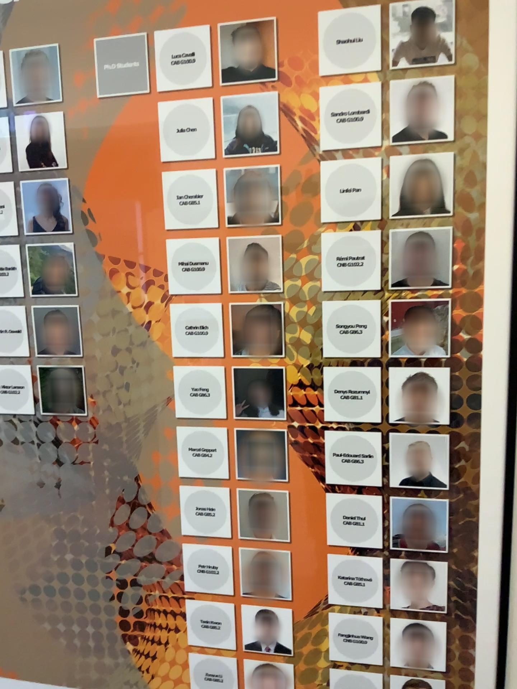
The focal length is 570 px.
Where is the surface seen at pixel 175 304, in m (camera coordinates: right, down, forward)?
(-0.11, -0.05, 0.80)

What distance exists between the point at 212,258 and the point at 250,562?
1.44 ft

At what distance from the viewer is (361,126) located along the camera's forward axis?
714 mm

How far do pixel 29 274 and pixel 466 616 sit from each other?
0.78m

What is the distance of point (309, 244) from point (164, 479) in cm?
40

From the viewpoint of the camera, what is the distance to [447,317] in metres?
0.73

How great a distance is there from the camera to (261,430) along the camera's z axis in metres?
0.80

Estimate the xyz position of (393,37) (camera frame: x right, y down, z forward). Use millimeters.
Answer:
(164, -361, 692)

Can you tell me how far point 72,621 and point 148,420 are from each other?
1.20 feet

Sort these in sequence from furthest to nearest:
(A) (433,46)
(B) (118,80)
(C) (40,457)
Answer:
(C) (40,457) → (B) (118,80) → (A) (433,46)

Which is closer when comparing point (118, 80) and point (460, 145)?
point (460, 145)

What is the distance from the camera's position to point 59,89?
2.59 ft

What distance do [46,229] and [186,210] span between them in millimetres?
213

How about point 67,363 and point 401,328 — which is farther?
point 67,363

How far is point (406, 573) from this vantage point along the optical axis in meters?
0.78

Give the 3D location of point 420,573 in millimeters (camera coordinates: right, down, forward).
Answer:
(221, 321, 780)

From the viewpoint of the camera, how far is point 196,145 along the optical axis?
758 millimetres

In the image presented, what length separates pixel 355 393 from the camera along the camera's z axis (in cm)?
76

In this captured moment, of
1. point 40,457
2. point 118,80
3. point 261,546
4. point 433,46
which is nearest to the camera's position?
point 433,46

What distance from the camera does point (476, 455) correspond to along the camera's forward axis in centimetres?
74

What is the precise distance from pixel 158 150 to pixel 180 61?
115mm

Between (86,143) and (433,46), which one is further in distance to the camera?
(86,143)

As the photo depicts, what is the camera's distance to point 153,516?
0.85 meters
